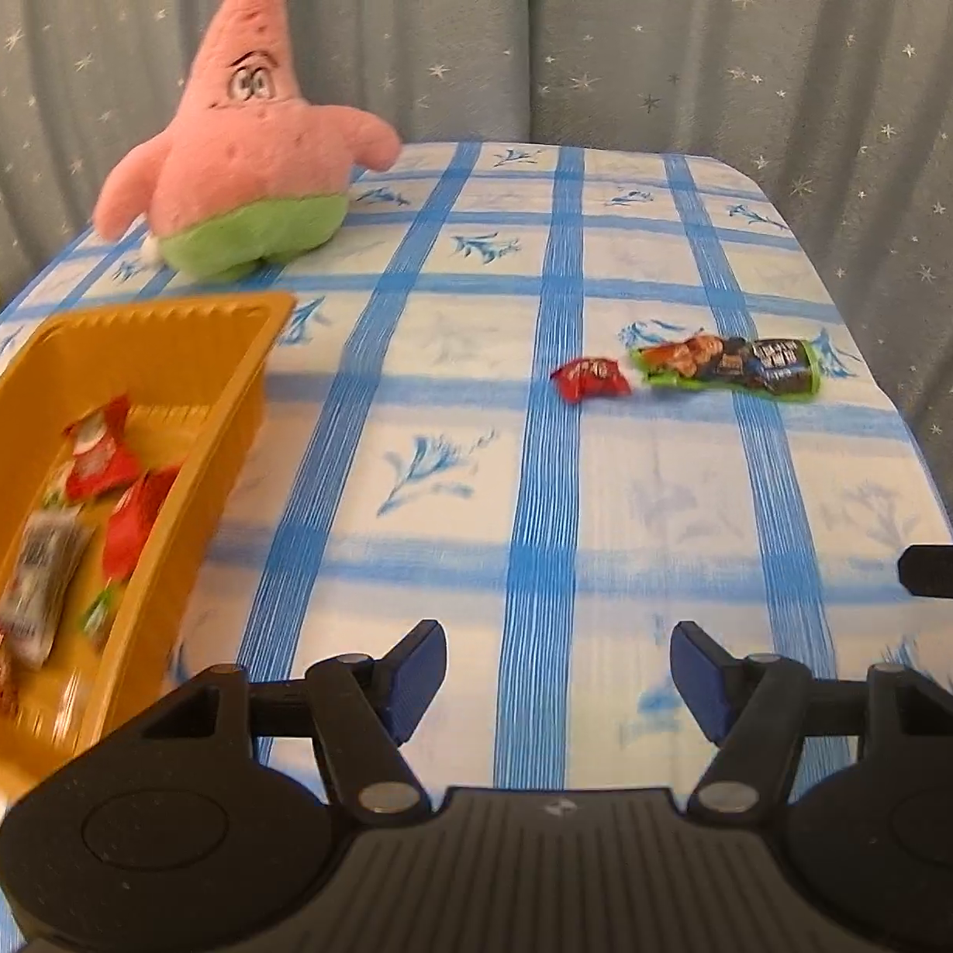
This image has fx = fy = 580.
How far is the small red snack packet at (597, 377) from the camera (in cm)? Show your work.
Physical span ≈ 3.9 cm
Endpoints: (554, 384), (624, 374)
Span in pixels = sqrt((624 - 554)^2 + (384 - 374)^2) = 71 px
Depth = focal length * physical span / span in pixels = 580 * 3.9 / 71 = 31.9 cm
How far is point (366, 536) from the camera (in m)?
0.253
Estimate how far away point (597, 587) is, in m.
0.244
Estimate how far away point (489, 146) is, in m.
0.562
